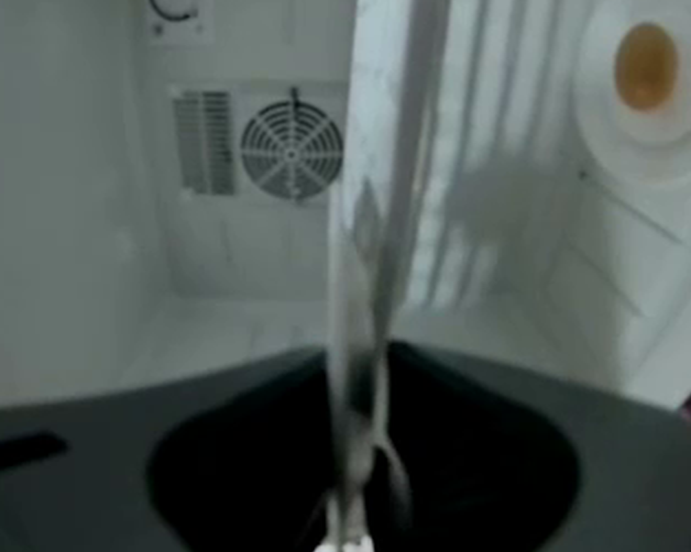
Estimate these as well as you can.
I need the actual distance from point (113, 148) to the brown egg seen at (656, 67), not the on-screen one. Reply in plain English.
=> Straight-line distance, point (113, 148) to the brown egg seen at (656, 67): 378 mm.
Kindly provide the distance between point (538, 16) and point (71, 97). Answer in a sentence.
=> A straight line from point (538, 16) to point (71, 97) would be 342 mm long.
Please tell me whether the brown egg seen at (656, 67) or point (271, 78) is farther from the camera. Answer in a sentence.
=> Comparing the brown egg seen at (656, 67) with point (271, 78), the object at greater depth is point (271, 78).
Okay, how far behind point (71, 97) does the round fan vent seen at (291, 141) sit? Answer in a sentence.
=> The depth of the round fan vent seen at (291, 141) minus the depth of point (71, 97) comes out to 82 mm.
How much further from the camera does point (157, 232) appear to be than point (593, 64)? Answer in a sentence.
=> Relative to the camera, point (157, 232) is deeper than point (593, 64) by 107 mm.
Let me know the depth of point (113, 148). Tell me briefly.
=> The depth of point (113, 148) is 209 mm.
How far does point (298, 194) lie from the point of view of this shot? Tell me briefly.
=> The camera is separated from point (298, 194) by 264 mm.
